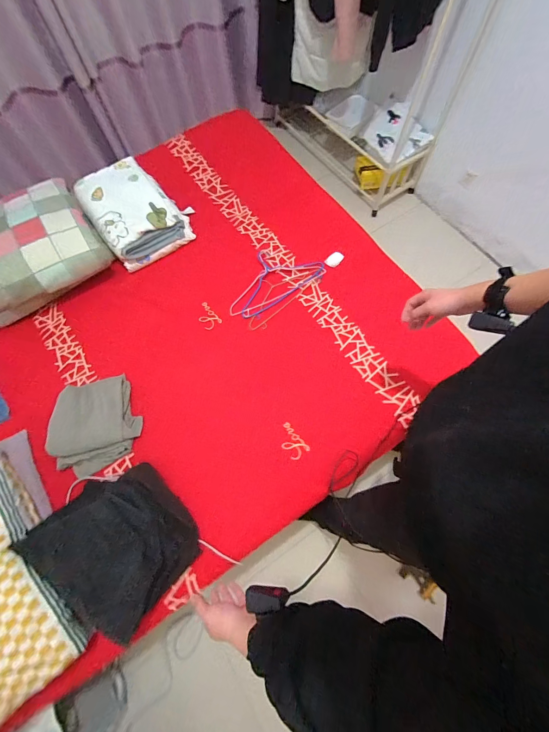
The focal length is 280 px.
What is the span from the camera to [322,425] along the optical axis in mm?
1037

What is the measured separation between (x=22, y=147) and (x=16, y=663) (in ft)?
7.73

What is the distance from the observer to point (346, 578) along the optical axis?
1206 mm

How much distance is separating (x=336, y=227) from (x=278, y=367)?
76.6cm

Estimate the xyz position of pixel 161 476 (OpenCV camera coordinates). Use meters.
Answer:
(-0.385, 0.378, 0.966)

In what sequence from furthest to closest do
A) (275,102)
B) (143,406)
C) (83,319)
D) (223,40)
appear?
(275,102), (223,40), (83,319), (143,406)

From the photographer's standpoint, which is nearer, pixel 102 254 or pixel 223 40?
pixel 102 254

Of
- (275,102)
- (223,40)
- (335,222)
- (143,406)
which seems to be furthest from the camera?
(275,102)

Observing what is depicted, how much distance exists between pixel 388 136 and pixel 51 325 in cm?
222.5

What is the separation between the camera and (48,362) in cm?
115.7

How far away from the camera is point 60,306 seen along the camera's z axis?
1211mm

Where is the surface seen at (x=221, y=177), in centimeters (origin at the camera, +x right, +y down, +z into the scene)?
(-26.8, -95.5, 143.7)

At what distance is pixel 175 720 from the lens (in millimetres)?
1142

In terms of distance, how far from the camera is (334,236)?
1343 millimetres

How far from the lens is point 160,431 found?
1.05 m

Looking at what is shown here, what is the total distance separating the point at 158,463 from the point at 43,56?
198.0cm

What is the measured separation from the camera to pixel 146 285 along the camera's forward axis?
1.24 m

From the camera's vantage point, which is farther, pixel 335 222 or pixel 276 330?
pixel 335 222

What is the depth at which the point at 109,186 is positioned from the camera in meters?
1.24

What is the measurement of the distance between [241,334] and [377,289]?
608mm

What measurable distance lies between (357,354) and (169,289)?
0.84 m

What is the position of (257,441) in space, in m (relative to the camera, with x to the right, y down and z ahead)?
(-0.061, 0.269, 1.016)
